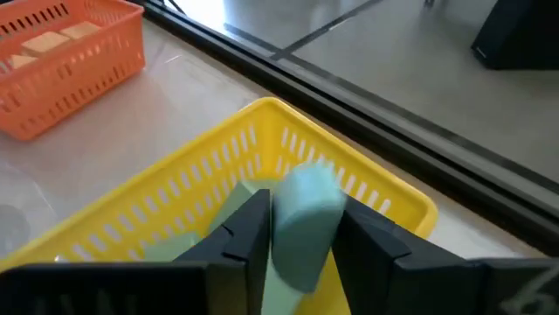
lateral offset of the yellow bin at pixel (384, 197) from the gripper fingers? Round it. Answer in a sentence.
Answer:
Laterally, the yellow bin at pixel (384, 197) lies away from the gripper tips by 4 centimeters to the right.
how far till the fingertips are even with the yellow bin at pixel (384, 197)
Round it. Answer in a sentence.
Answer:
The forward offset of the yellow bin at pixel (384, 197) from the gripper's fingertips along the approach axis is 3 centimeters.
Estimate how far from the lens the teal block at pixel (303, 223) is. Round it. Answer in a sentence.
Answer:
The z-distance from the camera to the teal block at pixel (303, 223) is 8 centimeters.
